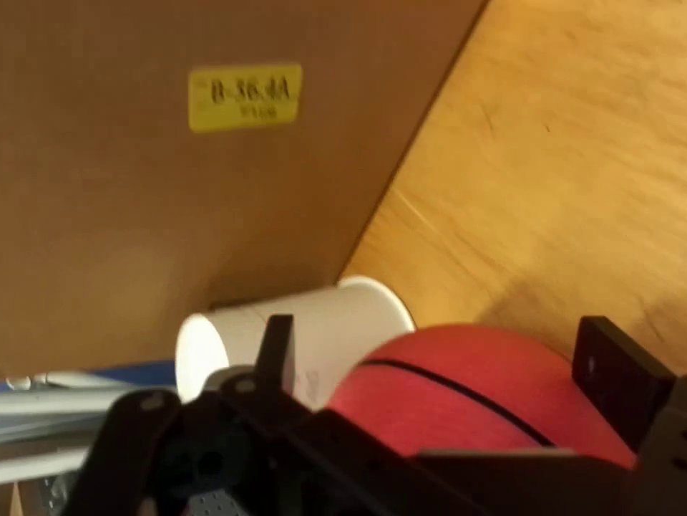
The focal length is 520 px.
How far apart, point to point, are the point at (685,141) and the slightly blurred yellow label at (245,99)?
Answer:
roughly 0.164 m
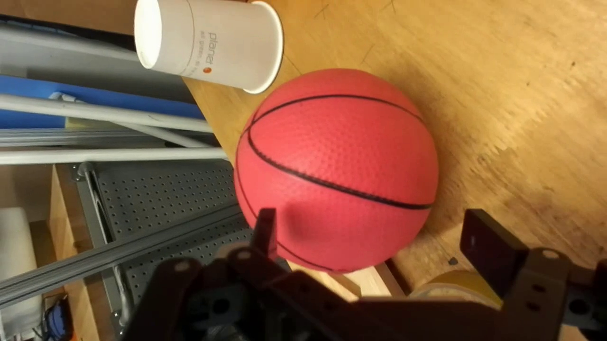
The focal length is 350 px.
How far apart, point to point, are the basketball at (342,161) and the point at (473,143)?
Answer:
roughly 0.099 m
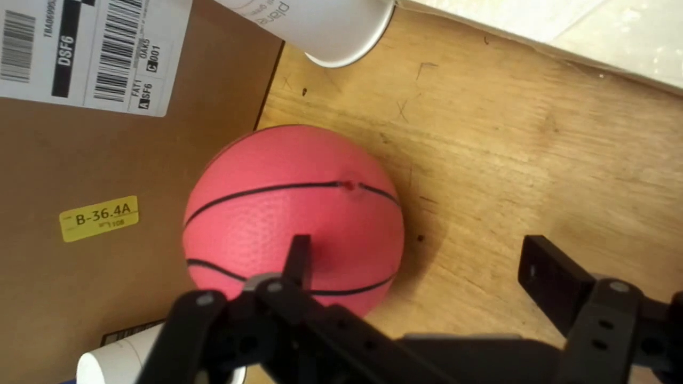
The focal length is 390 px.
How far apart, point to point, are the basketball at (293,213) and the cardboard box at (155,176)?
Answer:
roughly 0.169 m
